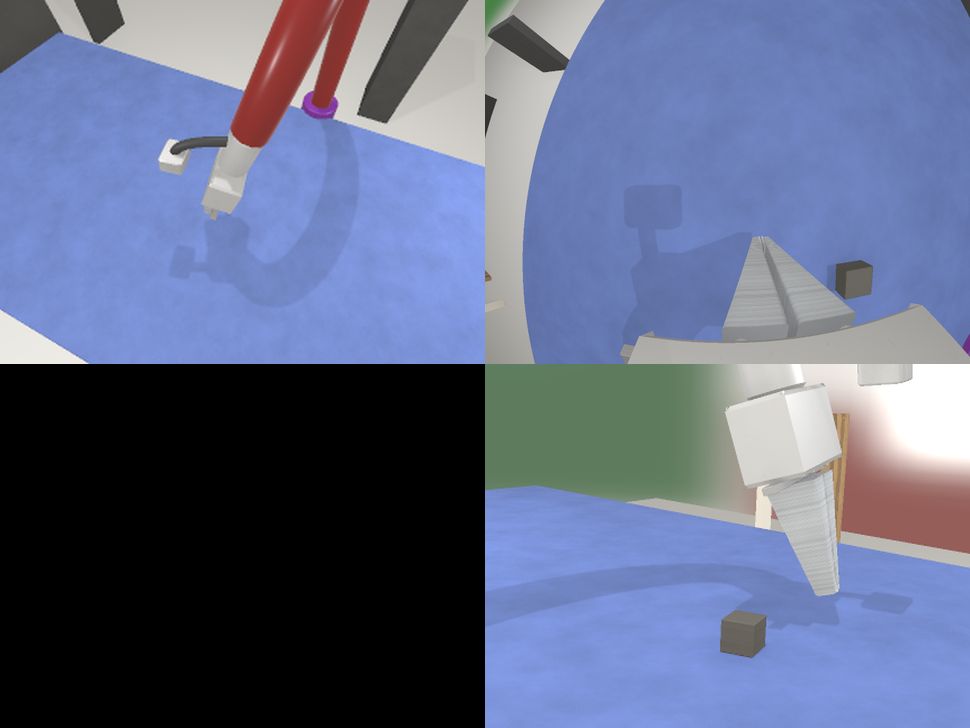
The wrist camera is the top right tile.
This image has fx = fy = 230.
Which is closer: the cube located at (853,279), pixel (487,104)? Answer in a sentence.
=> Measured from the camera, the closer of the cube located at (853,279) and pixel (487,104) is the cube located at (853,279).
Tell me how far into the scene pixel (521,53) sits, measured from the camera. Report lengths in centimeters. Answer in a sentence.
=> From the viewpoint of this photo, pixel (521,53) is 99.8 centimeters away.
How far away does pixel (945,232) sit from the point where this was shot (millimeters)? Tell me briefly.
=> Along the camera's viewing axis, pixel (945,232) is 163 millimeters out.
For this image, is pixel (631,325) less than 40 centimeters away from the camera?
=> yes
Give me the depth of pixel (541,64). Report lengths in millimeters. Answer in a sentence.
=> Relative to the camera, pixel (541,64) sits at a depth of 1195 millimeters.
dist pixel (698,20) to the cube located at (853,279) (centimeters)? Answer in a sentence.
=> The actual distance between pixel (698,20) and the cube located at (853,279) is close to 30.3 centimeters.
